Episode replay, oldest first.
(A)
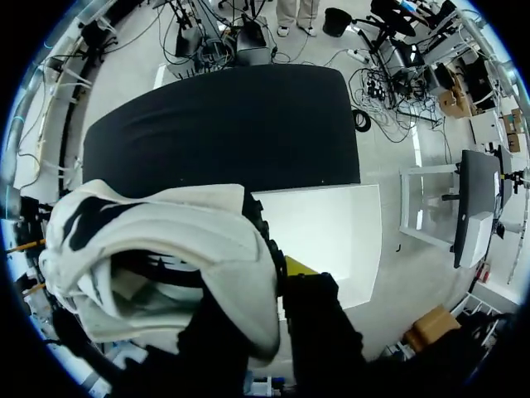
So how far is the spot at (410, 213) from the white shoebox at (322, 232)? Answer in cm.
I'd say 137.6cm.

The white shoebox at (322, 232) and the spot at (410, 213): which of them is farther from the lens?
Probably the spot at (410, 213).

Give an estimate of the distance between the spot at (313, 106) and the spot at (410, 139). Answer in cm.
Around 143.6cm, point to point.

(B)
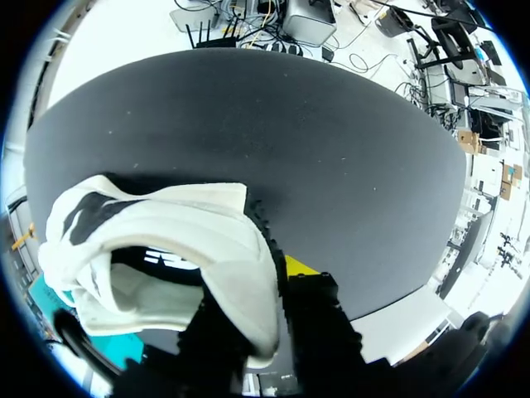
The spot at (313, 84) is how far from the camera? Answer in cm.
Maybe 13.9cm.

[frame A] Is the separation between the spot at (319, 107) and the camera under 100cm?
Yes

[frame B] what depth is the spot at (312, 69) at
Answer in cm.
I'd estimate 13.5cm.

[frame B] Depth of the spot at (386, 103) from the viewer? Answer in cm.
About 15.3cm from the camera.

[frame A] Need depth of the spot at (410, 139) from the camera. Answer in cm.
Somewhere near 117.4cm.

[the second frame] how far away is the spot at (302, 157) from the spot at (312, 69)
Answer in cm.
My estimate is 9.2cm.

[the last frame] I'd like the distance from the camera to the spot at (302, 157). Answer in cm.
15.7cm from the camera.

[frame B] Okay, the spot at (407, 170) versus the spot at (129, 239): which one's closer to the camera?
The closer one is the spot at (129, 239).

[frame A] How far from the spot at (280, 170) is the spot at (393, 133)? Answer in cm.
Looks like 135.8cm.

